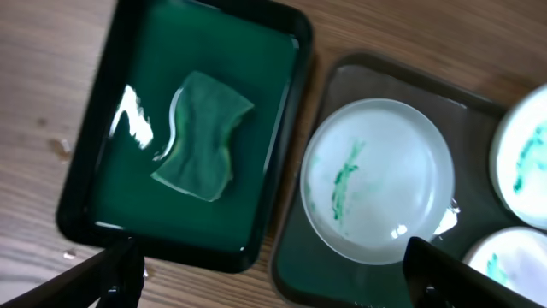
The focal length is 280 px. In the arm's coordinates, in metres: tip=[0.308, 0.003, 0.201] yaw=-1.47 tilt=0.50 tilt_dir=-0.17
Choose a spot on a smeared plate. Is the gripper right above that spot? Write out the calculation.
Smeared plate: at (377, 179)
Spot straight below the gripper: (244, 189)
Offset right in the picture ≈ 0.157 m
Offset up in the picture ≈ 0.011 m
Picture right, in the arm's axes = (cos(yaw), sin(yaw)) = (cos(-1.47), sin(-1.47)) = (0.101, -0.995)
Picture up, in the arm's axes = (-sin(yaw), cos(yaw)) = (0.995, 0.101)
Move = offset right × picture right + offset up × picture up = 0.157 × (0.101, -0.995) + 0.011 × (0.995, 0.101) = (0.027, -0.155) m
Target = tip + move = (0.308, 0.003) + (0.027, -0.155) = (0.335, -0.152) m
Distance to move = √(0.027² + (-0.155)²) = 0.157 m
Lined up (within 0.02 m)? 0.157 ≥ 0.02, so no
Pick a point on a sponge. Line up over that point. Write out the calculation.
Sponge: at (211, 107)
Spot straight below the gripper: (244, 189)
Offset right in the picture ≈ -0.035 m
Offset up in the picture ≈ 0.083 m
Picture right, in the arm's axes = (cos(yaw), sin(yaw)) = (cos(-1.47), sin(-1.47)) = (0.101, -0.995)
Picture up, in the arm's axes = (-sin(yaw), cos(yaw)) = (0.995, 0.101)
Move = offset right × picture right + offset up × picture up = -0.035 × (0.101, -0.995) + 0.083 × (0.995, 0.101) = (0.079, 0.043) m
Target = tip + move = (0.308, 0.003) + (0.079, 0.043) = (0.387, 0.046) m
Distance to move = √(0.079² + 0.043²) = 0.090 m
Lined up to begin with (within 0.02 m)? 0.090 ≥ 0.02, so no
